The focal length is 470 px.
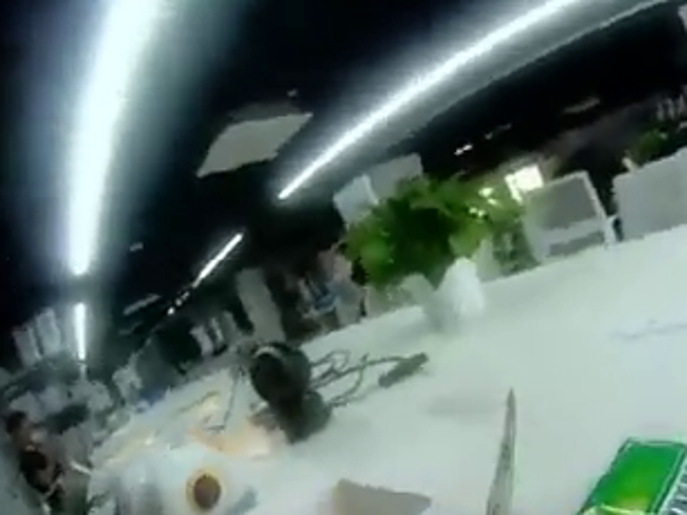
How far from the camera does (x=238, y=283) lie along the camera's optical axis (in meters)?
5.54

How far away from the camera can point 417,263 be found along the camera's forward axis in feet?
3.00

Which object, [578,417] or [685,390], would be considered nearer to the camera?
[685,390]

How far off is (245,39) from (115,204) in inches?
81.53

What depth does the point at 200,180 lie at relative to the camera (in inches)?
175.33

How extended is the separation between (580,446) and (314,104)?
4023 mm

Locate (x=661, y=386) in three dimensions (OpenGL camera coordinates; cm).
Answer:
(24.2, -10.0, -29.7)

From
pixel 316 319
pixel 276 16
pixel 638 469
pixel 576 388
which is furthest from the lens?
pixel 316 319

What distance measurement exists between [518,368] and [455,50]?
3.84 meters

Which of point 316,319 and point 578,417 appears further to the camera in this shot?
point 316,319

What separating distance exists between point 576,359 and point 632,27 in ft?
14.90

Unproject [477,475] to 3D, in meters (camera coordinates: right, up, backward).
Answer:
(0.094, -0.166, -0.322)

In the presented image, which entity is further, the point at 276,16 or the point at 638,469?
the point at 276,16

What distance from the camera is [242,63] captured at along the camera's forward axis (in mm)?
3152

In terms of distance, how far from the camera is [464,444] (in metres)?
0.39

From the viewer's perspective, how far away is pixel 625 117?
12.289ft

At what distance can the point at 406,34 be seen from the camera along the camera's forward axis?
3.40m

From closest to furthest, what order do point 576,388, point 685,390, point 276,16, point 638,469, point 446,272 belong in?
point 638,469, point 685,390, point 576,388, point 446,272, point 276,16

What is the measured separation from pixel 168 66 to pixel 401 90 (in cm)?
220.1

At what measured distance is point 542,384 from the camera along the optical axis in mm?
429

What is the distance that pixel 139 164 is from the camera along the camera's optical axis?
3.73m

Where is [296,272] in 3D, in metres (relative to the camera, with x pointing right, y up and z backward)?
(-0.547, -0.156, -5.463)

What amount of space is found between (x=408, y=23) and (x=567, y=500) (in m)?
3.59
